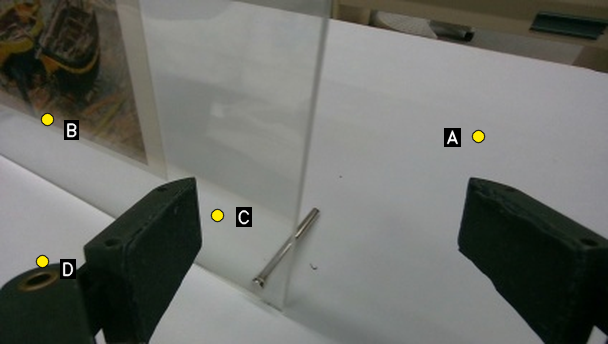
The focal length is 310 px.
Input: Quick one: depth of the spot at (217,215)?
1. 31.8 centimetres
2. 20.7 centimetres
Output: 2
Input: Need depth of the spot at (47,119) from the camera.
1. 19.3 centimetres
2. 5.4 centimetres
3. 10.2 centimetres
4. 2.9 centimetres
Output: 1
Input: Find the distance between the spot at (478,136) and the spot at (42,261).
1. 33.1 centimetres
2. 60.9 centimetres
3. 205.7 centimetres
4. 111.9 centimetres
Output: 1
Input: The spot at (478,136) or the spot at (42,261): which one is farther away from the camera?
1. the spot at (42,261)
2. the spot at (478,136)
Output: 2
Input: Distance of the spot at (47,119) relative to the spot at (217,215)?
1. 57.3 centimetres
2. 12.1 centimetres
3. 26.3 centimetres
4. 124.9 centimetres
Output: 2
